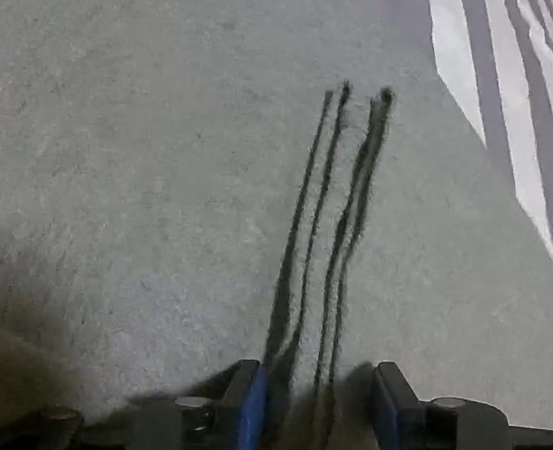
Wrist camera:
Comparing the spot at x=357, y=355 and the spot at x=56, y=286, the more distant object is the spot at x=357, y=355.
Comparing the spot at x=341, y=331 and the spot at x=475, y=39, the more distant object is the spot at x=475, y=39.
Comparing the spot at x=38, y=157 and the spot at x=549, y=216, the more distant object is the spot at x=549, y=216.
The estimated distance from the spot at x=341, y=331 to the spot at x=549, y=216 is 0.296 m.
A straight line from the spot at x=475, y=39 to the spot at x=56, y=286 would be 0.399 m long.
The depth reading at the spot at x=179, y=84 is 0.164 m.
